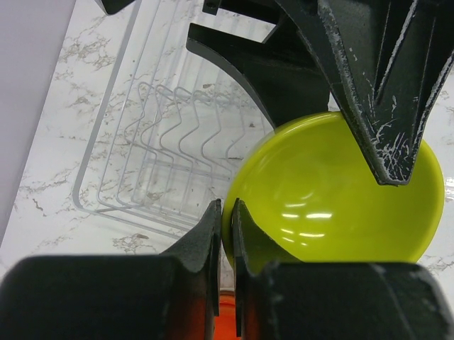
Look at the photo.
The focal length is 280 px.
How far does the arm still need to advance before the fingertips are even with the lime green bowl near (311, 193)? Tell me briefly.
Still 23 millimeters.
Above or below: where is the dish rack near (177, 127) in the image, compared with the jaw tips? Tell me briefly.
The dish rack near (177, 127) appears above the jaw tips in the image.
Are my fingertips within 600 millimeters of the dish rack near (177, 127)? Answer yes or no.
Yes.
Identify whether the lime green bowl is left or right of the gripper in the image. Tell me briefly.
The lime green bowl? right.
